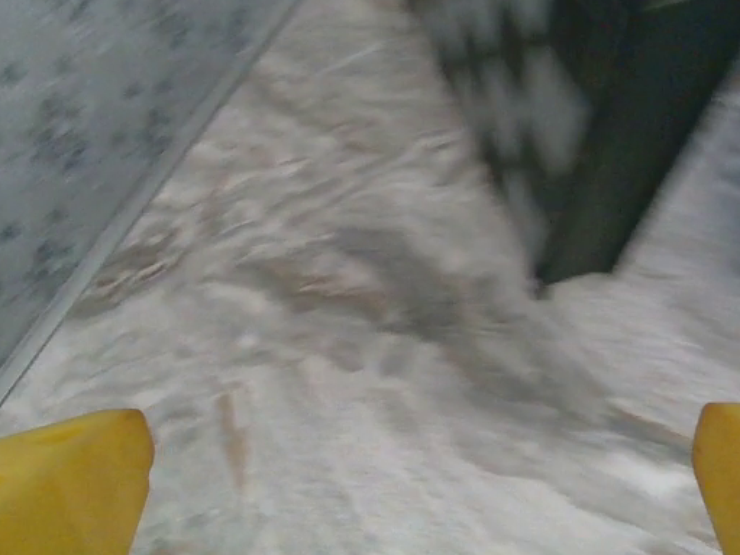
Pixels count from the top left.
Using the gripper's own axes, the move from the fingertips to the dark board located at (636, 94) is 6.8 cm to the right, 3.2 cm up and 10.9 cm forward.
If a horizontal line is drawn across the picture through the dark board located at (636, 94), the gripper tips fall below it.
